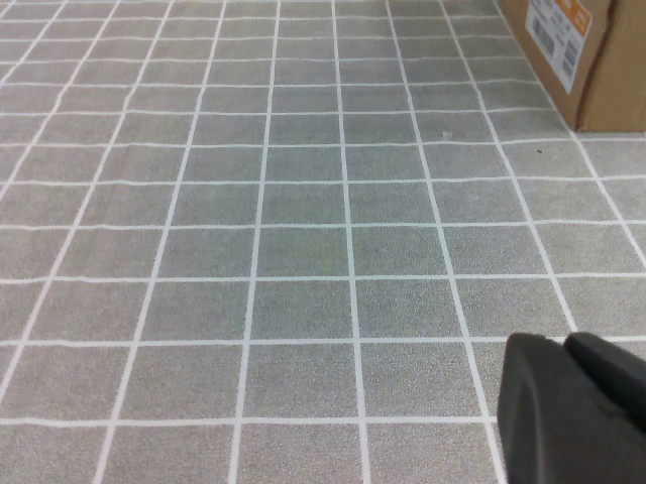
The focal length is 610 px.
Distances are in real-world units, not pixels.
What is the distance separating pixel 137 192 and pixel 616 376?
309mm

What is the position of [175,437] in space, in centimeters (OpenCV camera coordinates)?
(-5.7, 7.1, 24.2)

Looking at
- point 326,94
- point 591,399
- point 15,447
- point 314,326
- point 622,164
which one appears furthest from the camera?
point 326,94

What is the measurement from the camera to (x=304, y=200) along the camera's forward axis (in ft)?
1.15

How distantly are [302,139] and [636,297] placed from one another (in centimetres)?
21.3

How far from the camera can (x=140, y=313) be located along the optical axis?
0.29 m

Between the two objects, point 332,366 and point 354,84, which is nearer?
point 332,366

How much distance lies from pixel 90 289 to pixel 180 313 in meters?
0.05

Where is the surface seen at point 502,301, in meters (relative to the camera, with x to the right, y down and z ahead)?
(0.086, 0.022, 0.289)

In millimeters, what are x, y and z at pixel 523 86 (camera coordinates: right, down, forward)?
(146, -122, 443)

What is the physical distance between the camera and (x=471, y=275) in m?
0.30

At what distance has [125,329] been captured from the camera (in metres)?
0.28

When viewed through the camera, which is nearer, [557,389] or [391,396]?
[557,389]

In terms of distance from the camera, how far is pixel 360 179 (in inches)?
14.24

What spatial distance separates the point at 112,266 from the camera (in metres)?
0.31

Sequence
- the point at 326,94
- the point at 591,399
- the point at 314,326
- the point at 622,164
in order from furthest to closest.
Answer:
the point at 326,94
the point at 622,164
the point at 314,326
the point at 591,399

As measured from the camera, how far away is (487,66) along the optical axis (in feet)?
1.53

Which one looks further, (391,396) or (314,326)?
(314,326)

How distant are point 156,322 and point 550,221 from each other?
0.693 ft

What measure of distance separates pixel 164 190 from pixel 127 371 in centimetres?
12.8

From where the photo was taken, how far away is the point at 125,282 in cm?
30.3

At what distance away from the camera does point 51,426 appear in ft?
0.81

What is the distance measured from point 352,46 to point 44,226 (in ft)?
0.92
